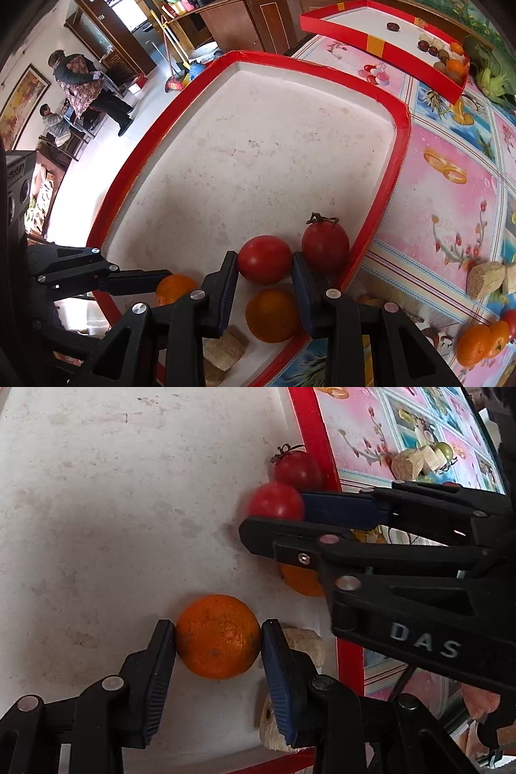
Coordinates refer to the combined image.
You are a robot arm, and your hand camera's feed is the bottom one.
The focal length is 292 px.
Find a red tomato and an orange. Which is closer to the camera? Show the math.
Red tomato: pixel (274, 500), depth: about 13.5 cm
Orange: pixel (217, 637), depth: about 10.6 cm
Comparison: 10.6 < 13.5
Closer: orange
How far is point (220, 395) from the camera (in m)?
0.18
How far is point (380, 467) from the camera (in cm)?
22.7
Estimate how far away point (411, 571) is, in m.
0.08
